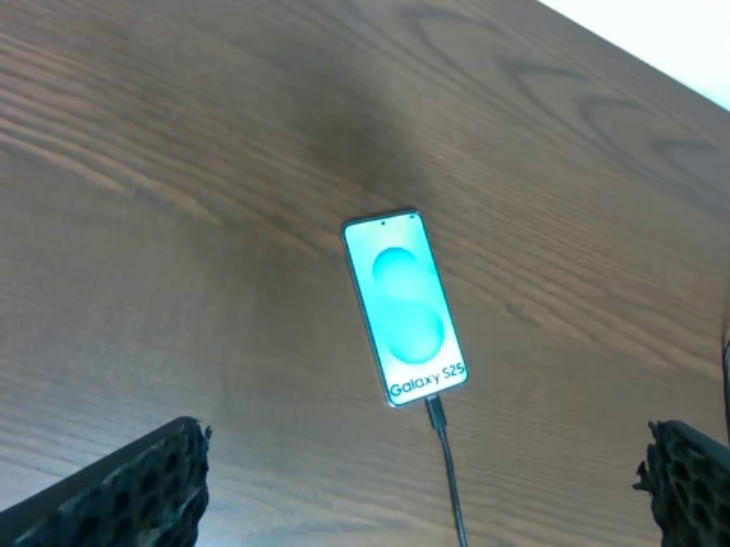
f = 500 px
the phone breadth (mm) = 68
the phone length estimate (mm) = 146
